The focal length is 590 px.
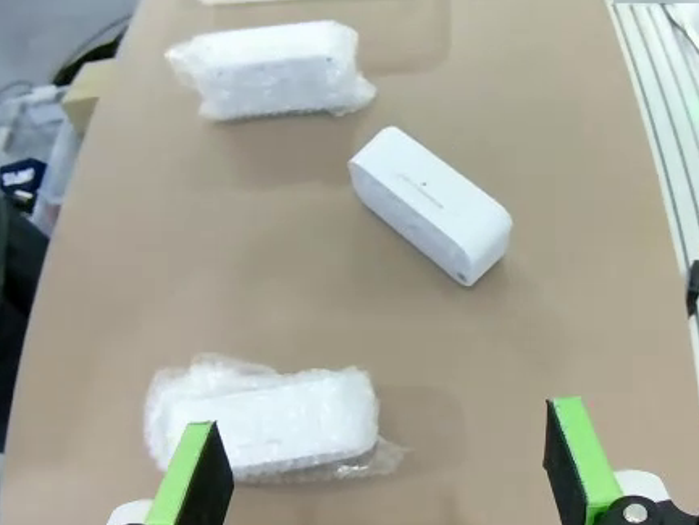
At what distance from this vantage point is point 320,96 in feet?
1.804

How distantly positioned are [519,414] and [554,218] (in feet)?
0.582

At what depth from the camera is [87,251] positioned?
0.538 meters

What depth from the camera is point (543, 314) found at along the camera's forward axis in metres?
0.458

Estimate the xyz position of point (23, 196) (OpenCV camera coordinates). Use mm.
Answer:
(-1086, -218, 1742)

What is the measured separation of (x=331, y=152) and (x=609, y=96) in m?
0.293

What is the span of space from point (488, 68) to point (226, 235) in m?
0.316

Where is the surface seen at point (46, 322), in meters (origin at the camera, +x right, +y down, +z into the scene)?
(-0.290, 0.057, 0.509)

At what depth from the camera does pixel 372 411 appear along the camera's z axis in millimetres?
376

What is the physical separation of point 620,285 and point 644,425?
0.398ft

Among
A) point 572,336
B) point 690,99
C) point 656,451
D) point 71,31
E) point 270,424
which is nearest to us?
point 270,424

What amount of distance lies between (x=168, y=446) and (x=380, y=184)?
0.816 feet

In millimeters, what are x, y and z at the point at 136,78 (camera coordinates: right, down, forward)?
(-251, -215, 637)

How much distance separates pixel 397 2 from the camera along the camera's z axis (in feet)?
2.104

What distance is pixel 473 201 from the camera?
0.430 meters

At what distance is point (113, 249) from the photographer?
53.5 cm

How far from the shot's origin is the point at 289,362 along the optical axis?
1.527ft

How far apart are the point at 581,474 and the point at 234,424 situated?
0.291 meters

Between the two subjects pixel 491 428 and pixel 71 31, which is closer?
pixel 491 428

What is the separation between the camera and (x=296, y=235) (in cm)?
51.7

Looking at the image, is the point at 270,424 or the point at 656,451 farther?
the point at 656,451

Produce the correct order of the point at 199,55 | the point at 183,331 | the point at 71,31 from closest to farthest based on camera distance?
1. the point at 183,331
2. the point at 199,55
3. the point at 71,31

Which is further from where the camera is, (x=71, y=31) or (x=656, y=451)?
(x=71, y=31)
